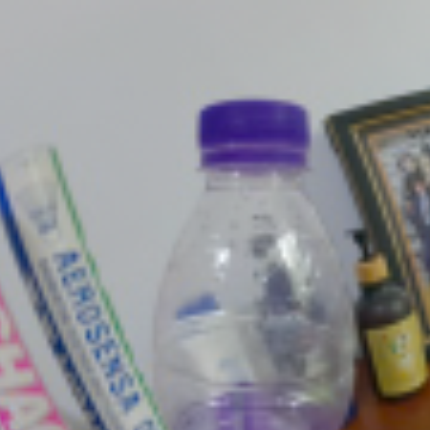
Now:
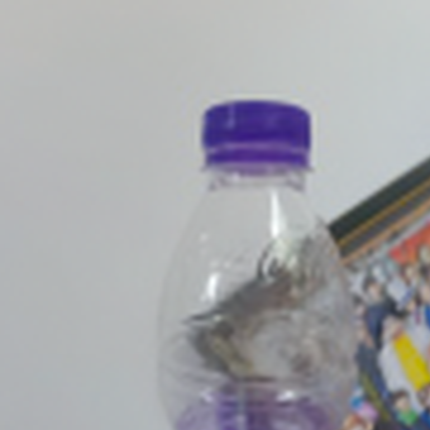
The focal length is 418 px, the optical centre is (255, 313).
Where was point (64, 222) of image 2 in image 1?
[230, 21]
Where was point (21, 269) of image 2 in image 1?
[173, 48]
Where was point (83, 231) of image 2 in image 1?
[246, 33]
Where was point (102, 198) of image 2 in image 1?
[271, 14]
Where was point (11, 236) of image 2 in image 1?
[172, 20]
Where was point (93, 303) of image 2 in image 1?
[236, 89]
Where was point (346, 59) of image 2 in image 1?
out of view
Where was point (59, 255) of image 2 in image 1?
[217, 45]
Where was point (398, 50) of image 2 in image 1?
out of view
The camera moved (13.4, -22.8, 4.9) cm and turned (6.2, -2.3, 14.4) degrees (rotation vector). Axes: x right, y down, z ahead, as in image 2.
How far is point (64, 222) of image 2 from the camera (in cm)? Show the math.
Same point in image 1: (230, 21)
Lens distortion: too large to triangulate
Estimated depth ≈ 49.0 cm
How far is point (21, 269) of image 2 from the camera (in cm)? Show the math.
Same point in image 1: (173, 48)
Lens distortion: too large to triangulate
Estimated depth ≈ 50.0 cm
